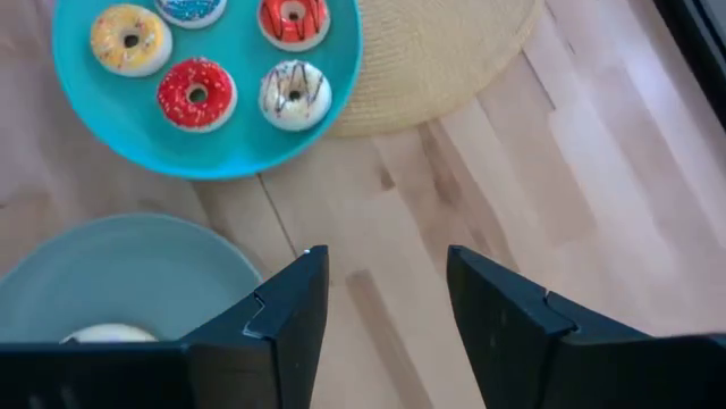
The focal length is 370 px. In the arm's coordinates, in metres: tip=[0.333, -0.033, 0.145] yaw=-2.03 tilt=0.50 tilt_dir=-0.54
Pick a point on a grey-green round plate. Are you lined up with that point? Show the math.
Grey-green round plate: at (140, 270)
Where the gripper would land: (366, 262)
Gap right in the picture ≈ -0.154 m
Gap up in the picture ≈ -0.007 m
Picture right, in the arm's axes = (cos(yaw), sin(yaw)) = (cos(-2.03), sin(-2.03)) = (-0.443, -0.896)
Picture up, in the arm's axes = (-sin(yaw), cos(yaw)) = (0.896, -0.443)
Move = gap right × picture right + gap up × picture up = -0.154 × (-0.443, -0.896) + (-0.007) × (0.896, -0.443) = (0.062, 0.141) m
Target = tip + move = (0.333, -0.033) + (0.062, 0.141) = (0.395, 0.108) m
Distance to move = √(0.062² + 0.141²) = 0.154 m
Lined up (within 0.02 m)? 0.154 ≥ 0.02, so no
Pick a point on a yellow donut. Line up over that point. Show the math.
Yellow donut: at (129, 33)
Where the gripper would land: (366, 262)
Gap right in the picture ≈ -0.163 m
Gap up in the picture ≈ 0.151 m
Picture right, in the arm's axes = (cos(yaw), sin(yaw)) = (cos(-2.03), sin(-2.03)) = (-0.443, -0.896)
Picture up, in the arm's axes = (-sin(yaw), cos(yaw)) = (0.896, -0.443)
Move = gap right × picture right + gap up × picture up = -0.163 × (-0.443, -0.896) + 0.151 × (0.896, -0.443) = (0.208, 0.079) m
Target = tip + move = (0.333, -0.033) + (0.208, 0.079) = (0.541, 0.046) m
Distance to move = √(0.208² + 0.079²) = 0.222 m
Already lined up (within 0.02 m)? 0.222 ≥ 0.02, so no
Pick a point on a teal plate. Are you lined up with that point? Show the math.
Teal plate: at (247, 147)
Where the gripper would land: (366, 262)
Gap right in the picture ≈ -0.085 m
Gap up in the picture ≈ 0.079 m
Picture right, in the arm's axes = (cos(yaw), sin(yaw)) = (cos(-2.03), sin(-2.03)) = (-0.443, -0.896)
Picture up, in the arm's axes = (-sin(yaw), cos(yaw)) = (0.896, -0.443)
Move = gap right × picture right + gap up × picture up = -0.085 × (-0.443, -0.896) + 0.079 × (0.896, -0.443) = (0.108, 0.041) m
Target = tip + move = (0.333, -0.033) + (0.108, 0.041) = (0.441, 0.008) m
Distance to move = √(0.108² + 0.041²) = 0.116 m
Lined up (within 0.02 m)? 0.116 ≥ 0.02, so no
